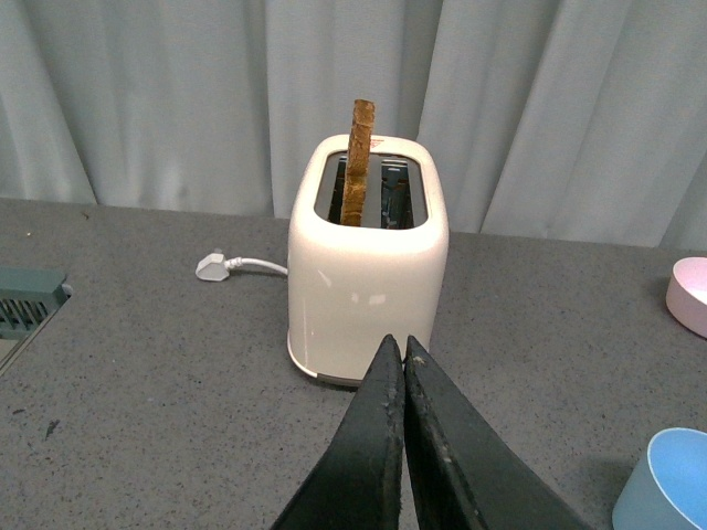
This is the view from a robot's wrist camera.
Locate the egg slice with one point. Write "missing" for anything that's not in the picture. missing
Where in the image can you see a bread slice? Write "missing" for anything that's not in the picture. 359,166
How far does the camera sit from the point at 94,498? roughly 31.8 centimetres
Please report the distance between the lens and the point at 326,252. roughly 32.0 centimetres
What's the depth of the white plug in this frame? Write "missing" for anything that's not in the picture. roughly 51.9 centimetres
